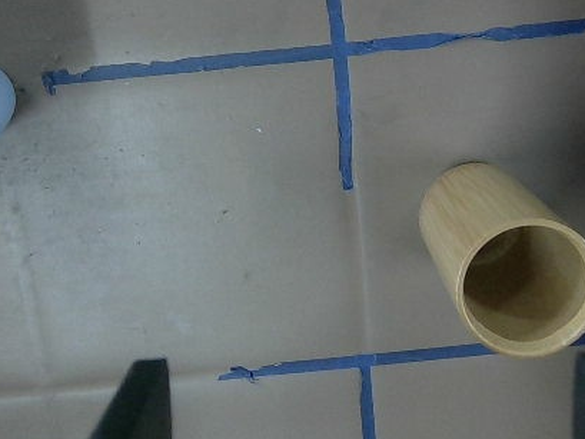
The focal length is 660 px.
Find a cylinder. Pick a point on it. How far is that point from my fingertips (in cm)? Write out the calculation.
Where the fingertips would meet: at (369, 375), depth ≈ 16.0 cm
Cylinder: at (521, 275), depth ≈ 45.1 cm
Ahead = object depth − fingertip depth = 45.1 − 16.0 = 29.1 cm
Right of the fingertips ≈ 12.3 cm
Down from the fingertips ≈ 4.1 cm
Total distance = √(ahead² + right² + down²) = √(29.1² + 12.3² + 4.1²) = 31.9 cm
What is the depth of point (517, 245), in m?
0.478
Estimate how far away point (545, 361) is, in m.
0.513
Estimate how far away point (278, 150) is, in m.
0.476
